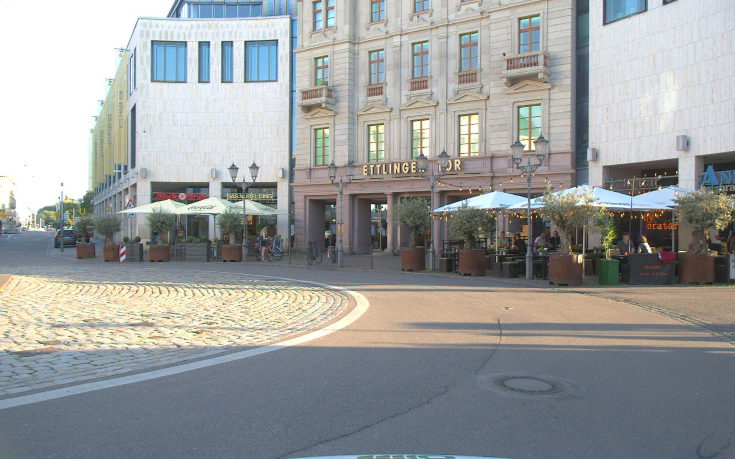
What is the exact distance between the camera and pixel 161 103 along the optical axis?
39104mm

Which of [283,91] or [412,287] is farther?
[283,91]

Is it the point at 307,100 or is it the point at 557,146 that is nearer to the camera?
the point at 557,146

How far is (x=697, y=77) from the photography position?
77.9 feet

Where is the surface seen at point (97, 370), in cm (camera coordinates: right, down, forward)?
(-278, 139, 622)

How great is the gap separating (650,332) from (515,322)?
204 cm

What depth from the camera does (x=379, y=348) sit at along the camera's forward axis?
302 inches

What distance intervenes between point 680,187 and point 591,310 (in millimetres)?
12478

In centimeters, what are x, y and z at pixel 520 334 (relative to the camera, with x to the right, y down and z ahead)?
(215, 151, 906)

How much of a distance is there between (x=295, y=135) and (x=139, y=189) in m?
10.5

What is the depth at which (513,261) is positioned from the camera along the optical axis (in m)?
20.8

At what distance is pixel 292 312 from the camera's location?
35.6 feet

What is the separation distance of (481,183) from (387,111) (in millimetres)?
7297

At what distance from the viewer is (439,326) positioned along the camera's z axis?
9.62 metres

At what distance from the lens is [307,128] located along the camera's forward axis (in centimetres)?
3728

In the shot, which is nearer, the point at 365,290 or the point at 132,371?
the point at 132,371

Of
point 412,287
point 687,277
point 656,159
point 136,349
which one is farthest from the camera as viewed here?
point 656,159

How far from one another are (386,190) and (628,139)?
12733mm

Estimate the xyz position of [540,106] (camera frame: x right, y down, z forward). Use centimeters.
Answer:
(789, -537, 2924)

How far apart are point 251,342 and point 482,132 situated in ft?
83.5

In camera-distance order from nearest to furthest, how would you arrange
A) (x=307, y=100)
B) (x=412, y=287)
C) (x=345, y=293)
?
(x=345, y=293) → (x=412, y=287) → (x=307, y=100)

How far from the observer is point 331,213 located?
41186 millimetres

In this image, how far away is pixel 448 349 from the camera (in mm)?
7751
